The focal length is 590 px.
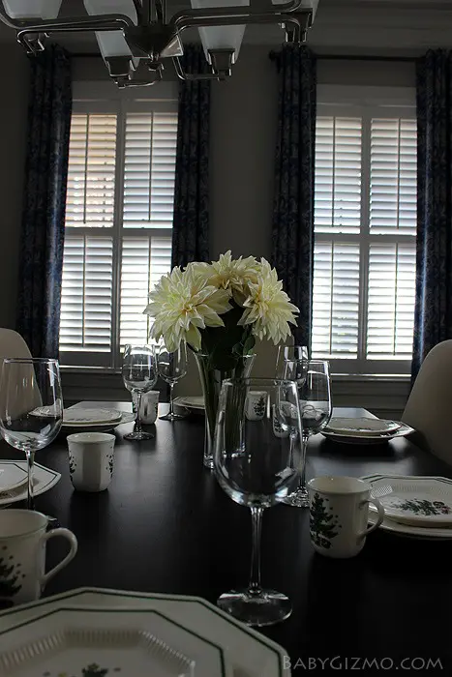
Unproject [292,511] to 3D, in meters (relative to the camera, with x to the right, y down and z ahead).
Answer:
(0.11, 0.28, 0.94)

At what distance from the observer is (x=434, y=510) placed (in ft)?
2.88

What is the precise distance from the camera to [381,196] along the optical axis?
12.3 feet

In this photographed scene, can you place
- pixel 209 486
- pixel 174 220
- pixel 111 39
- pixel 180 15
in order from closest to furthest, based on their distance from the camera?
1. pixel 209 486
2. pixel 180 15
3. pixel 111 39
4. pixel 174 220

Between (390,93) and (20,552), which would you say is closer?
(20,552)

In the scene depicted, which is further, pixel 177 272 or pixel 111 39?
pixel 111 39

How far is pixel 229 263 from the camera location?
1.10 m

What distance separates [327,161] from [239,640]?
3590 millimetres

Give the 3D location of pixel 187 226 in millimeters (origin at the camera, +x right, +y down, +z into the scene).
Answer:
(-233, -673, 3562)

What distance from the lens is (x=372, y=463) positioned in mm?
1268

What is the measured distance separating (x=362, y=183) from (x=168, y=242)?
1.29m

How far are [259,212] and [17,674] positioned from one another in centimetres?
346

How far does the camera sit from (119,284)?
379cm

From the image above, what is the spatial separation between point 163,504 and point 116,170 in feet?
10.5

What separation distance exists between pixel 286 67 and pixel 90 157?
4.41 ft

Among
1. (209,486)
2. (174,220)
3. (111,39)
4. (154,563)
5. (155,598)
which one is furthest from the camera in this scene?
(174,220)

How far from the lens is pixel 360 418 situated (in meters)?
1.71

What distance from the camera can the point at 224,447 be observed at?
0.58 m

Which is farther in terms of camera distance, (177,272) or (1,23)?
(1,23)

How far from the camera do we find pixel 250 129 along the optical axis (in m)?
3.71

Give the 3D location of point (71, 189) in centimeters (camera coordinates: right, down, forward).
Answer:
(-100, -96, 382)

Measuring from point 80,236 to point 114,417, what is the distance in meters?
2.40

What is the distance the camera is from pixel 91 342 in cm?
380
